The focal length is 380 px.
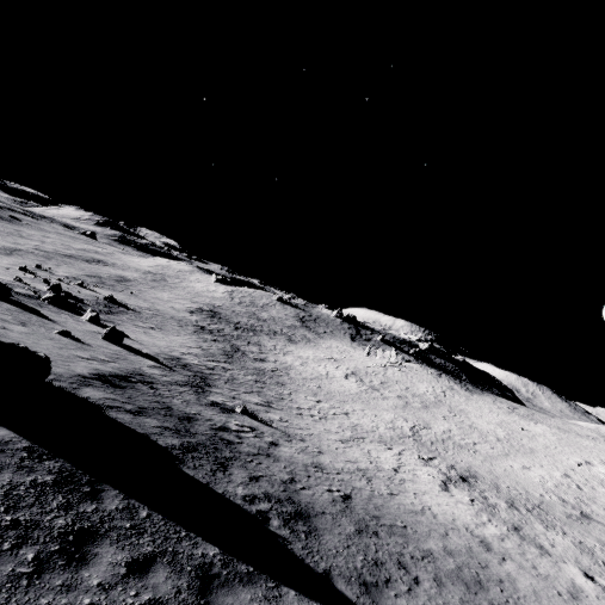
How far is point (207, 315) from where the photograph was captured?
72.9 meters

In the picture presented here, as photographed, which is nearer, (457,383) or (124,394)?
(124,394)

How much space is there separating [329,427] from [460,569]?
1690 cm

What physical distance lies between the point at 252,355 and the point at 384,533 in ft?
131

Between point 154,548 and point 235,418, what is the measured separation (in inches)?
486

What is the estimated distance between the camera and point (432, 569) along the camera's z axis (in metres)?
10.7

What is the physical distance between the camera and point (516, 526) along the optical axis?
691 inches

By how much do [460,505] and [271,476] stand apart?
11476mm

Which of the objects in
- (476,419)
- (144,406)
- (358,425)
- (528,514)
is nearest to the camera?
(144,406)

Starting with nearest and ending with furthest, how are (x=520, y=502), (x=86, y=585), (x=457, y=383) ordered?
1. (x=86, y=585)
2. (x=520, y=502)
3. (x=457, y=383)

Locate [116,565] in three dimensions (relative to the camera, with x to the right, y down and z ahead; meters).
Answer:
(-2.89, 4.11, 5.95)

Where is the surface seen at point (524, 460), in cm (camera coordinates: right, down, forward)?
(1908, 1366, 3202)

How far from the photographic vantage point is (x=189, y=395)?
19.5 m

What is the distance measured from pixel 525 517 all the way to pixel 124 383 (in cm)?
2093

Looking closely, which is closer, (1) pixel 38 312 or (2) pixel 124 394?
(2) pixel 124 394

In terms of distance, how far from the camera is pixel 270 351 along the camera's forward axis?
59148 millimetres

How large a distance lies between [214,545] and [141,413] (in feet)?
22.8

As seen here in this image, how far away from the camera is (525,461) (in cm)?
3177

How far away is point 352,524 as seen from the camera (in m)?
11.6

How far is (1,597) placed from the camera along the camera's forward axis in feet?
15.3

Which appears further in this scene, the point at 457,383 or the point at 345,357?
the point at 345,357

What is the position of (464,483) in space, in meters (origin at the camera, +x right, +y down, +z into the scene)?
(10.01, 11.27, 23.04)

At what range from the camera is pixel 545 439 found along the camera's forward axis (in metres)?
38.2
